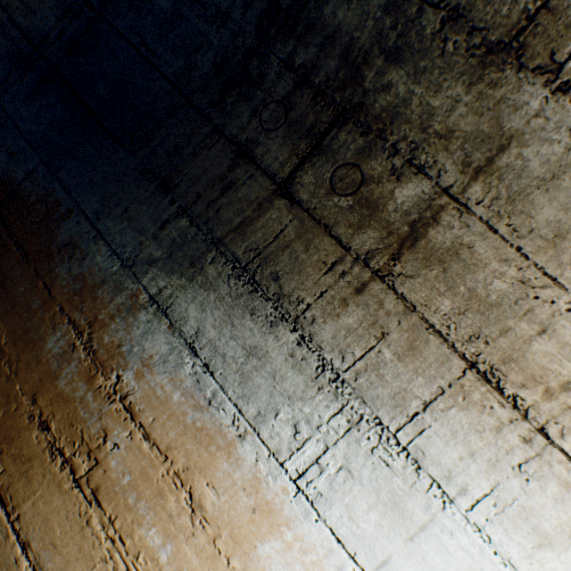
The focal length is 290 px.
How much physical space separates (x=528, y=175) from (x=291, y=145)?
0.73 m

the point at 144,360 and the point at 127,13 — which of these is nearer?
the point at 144,360

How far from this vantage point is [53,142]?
1.34 m

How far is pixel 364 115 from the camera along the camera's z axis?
948mm

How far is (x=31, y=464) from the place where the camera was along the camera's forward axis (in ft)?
3.71

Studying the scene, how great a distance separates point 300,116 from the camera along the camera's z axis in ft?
3.43

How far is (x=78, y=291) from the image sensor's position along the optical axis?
1.20m

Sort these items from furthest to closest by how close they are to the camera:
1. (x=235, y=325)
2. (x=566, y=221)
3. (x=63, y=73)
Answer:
1. (x=63, y=73)
2. (x=235, y=325)
3. (x=566, y=221)

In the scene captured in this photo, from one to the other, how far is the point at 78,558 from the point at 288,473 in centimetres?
86

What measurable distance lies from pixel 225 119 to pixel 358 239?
0.73 m

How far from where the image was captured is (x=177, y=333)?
1.09 m

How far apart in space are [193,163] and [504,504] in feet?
5.11

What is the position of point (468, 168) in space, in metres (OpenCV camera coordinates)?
(0.54, -0.35, 0.84)

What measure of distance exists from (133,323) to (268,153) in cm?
85

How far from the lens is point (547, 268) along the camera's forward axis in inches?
31.2

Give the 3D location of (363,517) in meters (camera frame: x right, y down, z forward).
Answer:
(0.24, 0.72, 0.89)

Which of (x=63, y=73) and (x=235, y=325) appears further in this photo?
(x=63, y=73)

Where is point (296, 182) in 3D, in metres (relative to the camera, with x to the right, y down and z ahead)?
(0.04, -0.38, 1.05)

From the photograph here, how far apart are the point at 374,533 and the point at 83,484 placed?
1.06 metres

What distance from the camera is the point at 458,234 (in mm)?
876

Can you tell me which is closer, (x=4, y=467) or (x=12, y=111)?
(x=4, y=467)

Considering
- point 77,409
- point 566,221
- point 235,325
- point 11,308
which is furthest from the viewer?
point 11,308

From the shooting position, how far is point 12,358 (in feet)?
3.99
